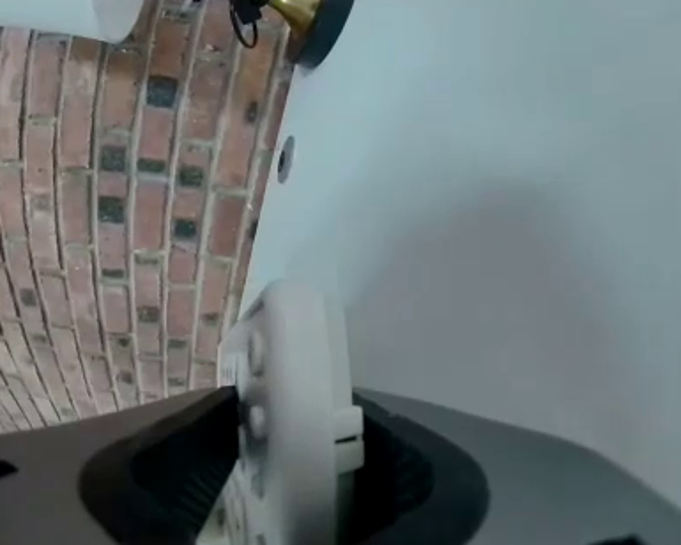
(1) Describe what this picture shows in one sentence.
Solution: A gripper with dark pads holds a white object with round bumps beside a plain pale surface, with a brick-patterned surface on the left.
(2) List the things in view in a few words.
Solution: Gripper, white object, brick-patterned surface, pale surface, black-and-gold item
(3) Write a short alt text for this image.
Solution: A gripper holding a white object near a brick-patterned surface.
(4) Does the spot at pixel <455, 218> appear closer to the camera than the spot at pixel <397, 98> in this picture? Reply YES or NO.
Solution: YES.
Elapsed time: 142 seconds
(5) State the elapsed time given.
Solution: 142 seconds
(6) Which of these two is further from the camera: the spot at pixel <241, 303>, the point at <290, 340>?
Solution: The more distant is the spot at pixel <241, 303>.
